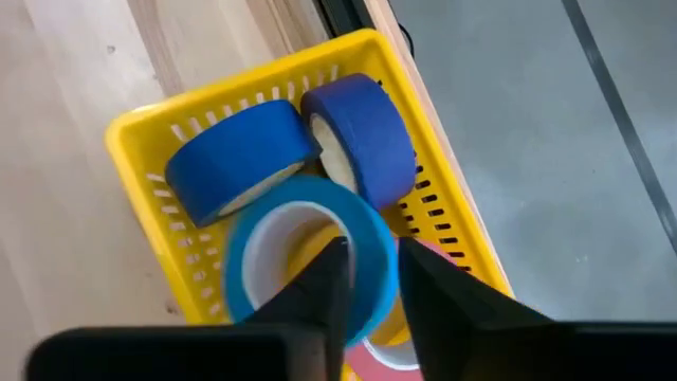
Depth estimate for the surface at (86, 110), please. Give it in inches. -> The camera is 6.5 inches from the surface at (86, 110).
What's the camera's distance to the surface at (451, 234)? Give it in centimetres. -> It's about 14.9 centimetres away.
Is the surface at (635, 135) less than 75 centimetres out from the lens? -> Nope
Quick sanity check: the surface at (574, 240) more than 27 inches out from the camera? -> Yep
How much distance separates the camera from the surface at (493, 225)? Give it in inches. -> The depth is 46.8 inches.
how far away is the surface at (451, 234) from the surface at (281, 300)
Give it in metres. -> approx 0.102 metres
